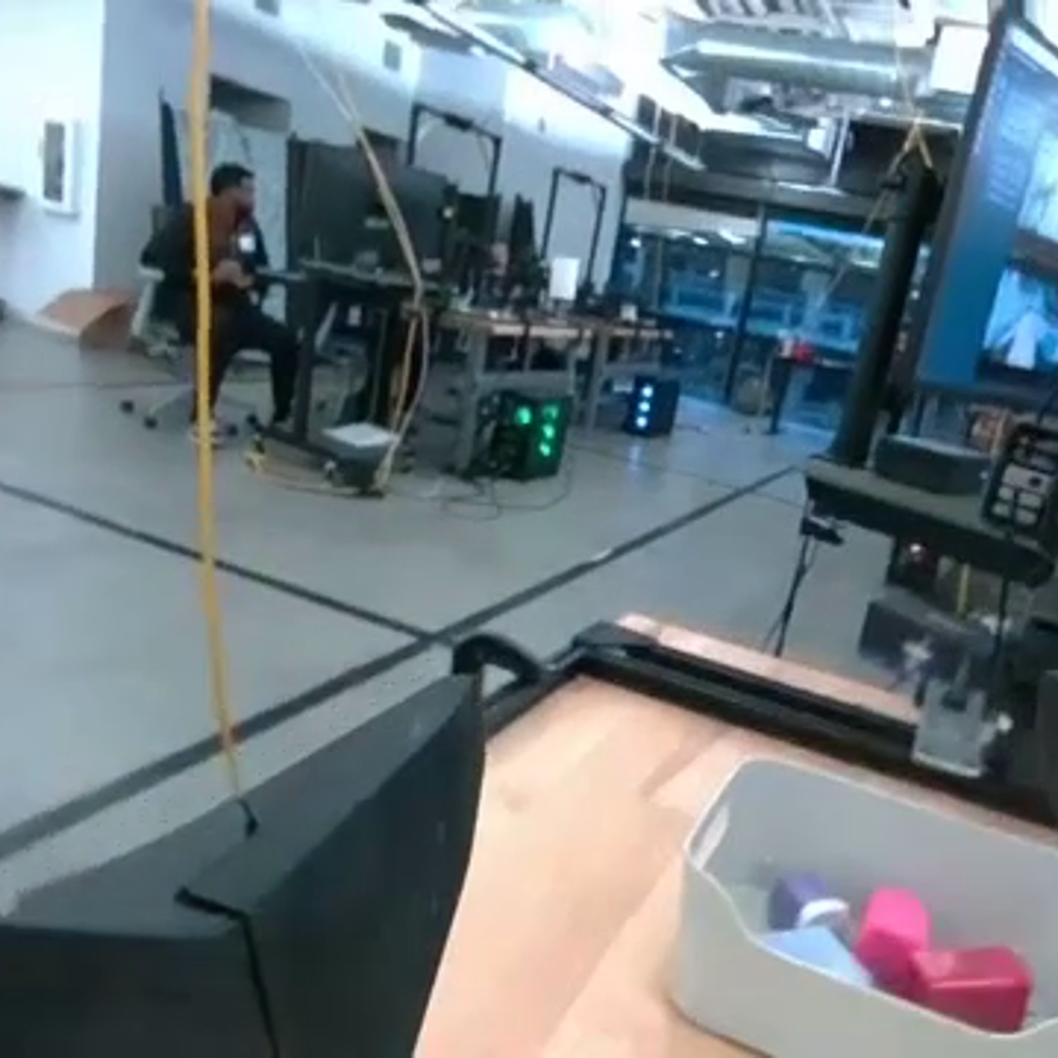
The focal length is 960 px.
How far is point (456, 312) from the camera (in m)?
4.466
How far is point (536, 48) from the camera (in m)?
5.425
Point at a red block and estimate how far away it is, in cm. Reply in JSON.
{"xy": [971, 983], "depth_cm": 43.7}
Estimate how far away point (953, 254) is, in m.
1.060
